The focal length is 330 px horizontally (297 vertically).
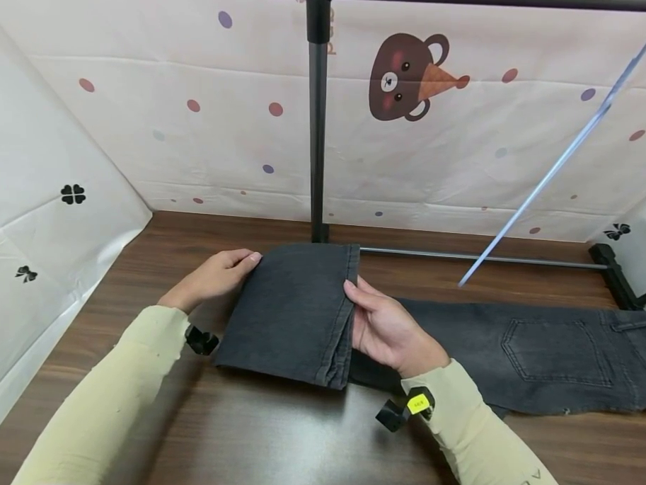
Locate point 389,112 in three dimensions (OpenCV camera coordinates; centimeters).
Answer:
(9.3, -20.0, 44.7)

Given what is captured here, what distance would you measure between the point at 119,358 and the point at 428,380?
347 millimetres

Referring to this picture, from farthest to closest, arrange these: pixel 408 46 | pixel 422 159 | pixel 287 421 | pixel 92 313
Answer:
pixel 92 313
pixel 422 159
pixel 287 421
pixel 408 46

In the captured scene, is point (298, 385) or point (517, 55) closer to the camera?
point (517, 55)

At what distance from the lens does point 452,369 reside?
36.0cm

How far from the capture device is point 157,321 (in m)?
0.409

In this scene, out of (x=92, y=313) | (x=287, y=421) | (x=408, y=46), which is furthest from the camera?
(x=92, y=313)

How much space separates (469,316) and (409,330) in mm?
226

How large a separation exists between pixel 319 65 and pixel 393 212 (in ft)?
1.360

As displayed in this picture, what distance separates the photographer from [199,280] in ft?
1.519

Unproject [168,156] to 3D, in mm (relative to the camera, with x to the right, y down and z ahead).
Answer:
(-266, -164, 572)

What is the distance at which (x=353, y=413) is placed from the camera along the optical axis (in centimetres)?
47.1

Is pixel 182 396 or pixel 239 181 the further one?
pixel 239 181

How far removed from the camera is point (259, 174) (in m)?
0.593

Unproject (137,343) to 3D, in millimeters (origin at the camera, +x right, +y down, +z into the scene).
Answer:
(-216, 131, 393)

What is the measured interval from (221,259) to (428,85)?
0.390m

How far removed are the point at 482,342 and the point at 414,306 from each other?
0.120m

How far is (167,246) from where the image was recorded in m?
0.691

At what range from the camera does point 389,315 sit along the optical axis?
1.221ft

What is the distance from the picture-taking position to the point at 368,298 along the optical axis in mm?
395

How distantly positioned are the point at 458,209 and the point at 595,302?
0.301 m

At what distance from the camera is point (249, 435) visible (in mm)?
457

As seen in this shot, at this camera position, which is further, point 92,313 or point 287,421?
point 92,313
